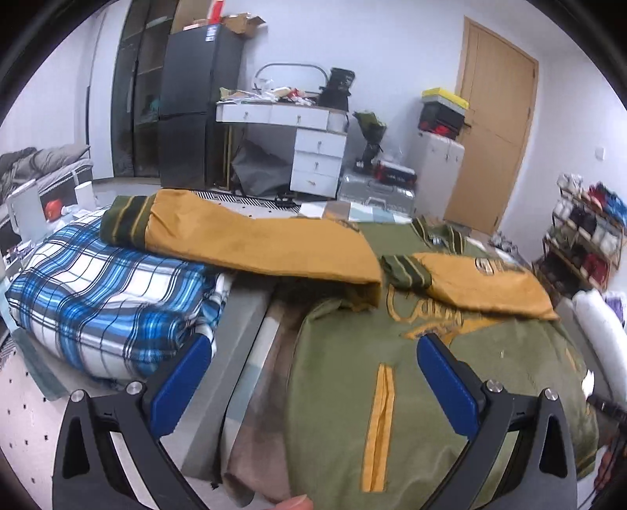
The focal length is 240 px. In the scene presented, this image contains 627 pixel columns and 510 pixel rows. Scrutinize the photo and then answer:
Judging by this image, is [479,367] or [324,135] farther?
[324,135]

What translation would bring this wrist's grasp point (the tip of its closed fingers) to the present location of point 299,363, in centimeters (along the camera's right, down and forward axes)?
(-1.5, 4.7, 6.7)

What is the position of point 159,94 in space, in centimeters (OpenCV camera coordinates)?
(-123.6, -136.4, 122.7)

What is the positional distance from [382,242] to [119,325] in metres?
0.45

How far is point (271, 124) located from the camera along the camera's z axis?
1383 millimetres

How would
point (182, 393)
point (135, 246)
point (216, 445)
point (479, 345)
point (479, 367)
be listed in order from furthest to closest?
point (479, 345) > point (479, 367) > point (135, 246) > point (216, 445) > point (182, 393)

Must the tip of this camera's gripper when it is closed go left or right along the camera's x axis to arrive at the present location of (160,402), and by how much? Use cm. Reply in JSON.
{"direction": "left", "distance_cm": 5.1}

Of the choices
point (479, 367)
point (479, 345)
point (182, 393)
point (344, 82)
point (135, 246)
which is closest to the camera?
point (182, 393)

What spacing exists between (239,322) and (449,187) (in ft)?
5.35

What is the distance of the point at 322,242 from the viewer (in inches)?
11.95

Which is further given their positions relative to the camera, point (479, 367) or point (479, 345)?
point (479, 345)

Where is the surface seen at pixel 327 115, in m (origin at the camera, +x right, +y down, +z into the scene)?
(0.067, -0.949, 1.288)

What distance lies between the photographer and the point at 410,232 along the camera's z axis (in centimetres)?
53.5

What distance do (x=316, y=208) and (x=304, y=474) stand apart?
1.685ft

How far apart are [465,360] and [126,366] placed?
32.7cm

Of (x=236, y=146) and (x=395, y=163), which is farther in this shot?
(x=236, y=146)

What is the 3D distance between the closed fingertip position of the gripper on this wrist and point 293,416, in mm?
86

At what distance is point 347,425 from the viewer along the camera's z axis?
161 mm

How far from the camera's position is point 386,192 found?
1302mm

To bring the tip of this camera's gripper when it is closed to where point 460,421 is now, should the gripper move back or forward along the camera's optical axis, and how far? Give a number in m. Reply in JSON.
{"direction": "back", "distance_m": 0.069}

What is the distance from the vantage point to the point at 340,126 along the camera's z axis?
1379mm

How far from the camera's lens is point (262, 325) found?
25.2 centimetres

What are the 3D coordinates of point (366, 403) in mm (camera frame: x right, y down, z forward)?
(43, 116, 182)

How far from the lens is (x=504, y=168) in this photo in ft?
5.24

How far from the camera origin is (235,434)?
15.7 cm

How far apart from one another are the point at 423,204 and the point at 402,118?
0.76 m

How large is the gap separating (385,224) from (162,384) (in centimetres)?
54.1
